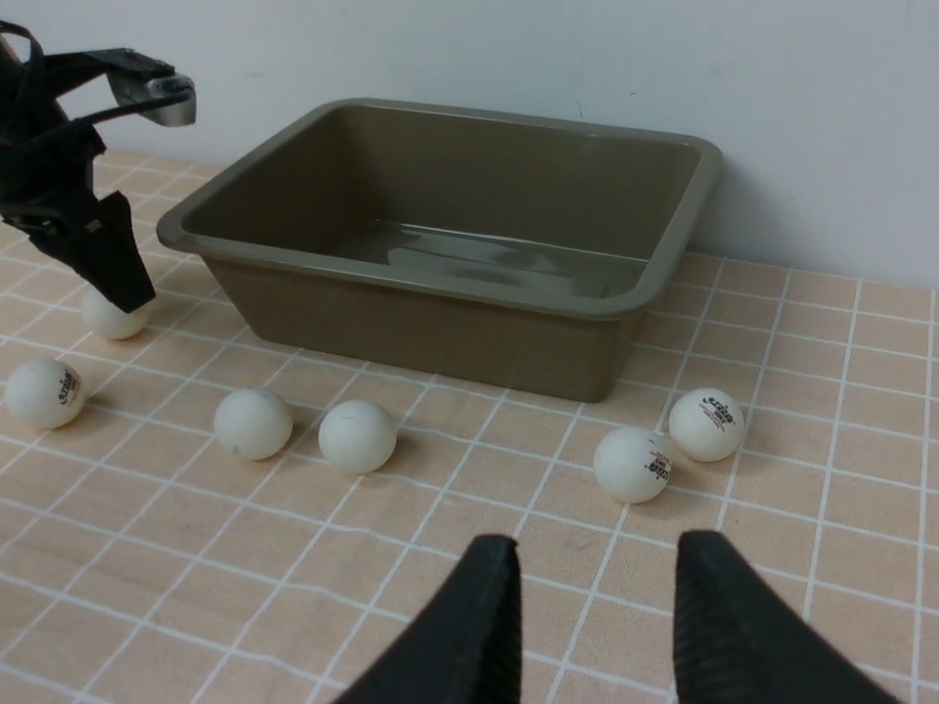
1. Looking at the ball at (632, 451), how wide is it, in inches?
Looks like 1.5 inches.
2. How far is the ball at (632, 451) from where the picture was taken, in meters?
The depth is 0.444 meters.
